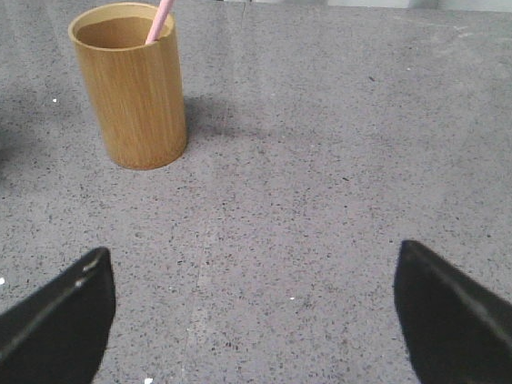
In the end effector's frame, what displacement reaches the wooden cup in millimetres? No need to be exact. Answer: Left: 98 mm, then up: 6 mm, then forward: 246 mm.
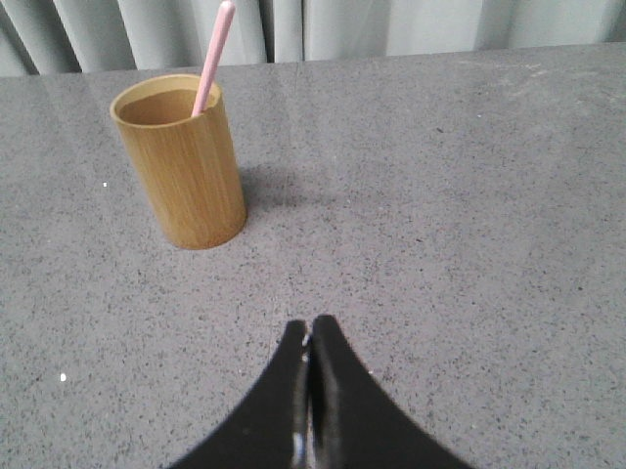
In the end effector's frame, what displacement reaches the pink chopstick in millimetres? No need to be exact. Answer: Left: 58 mm, then up: 74 mm, then forward: 214 mm.
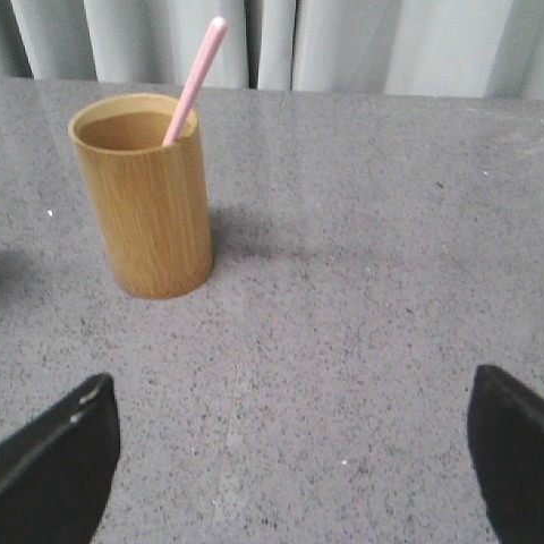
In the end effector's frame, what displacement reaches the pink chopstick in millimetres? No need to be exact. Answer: Left: 41 mm, then up: 81 mm, then forward: 203 mm.
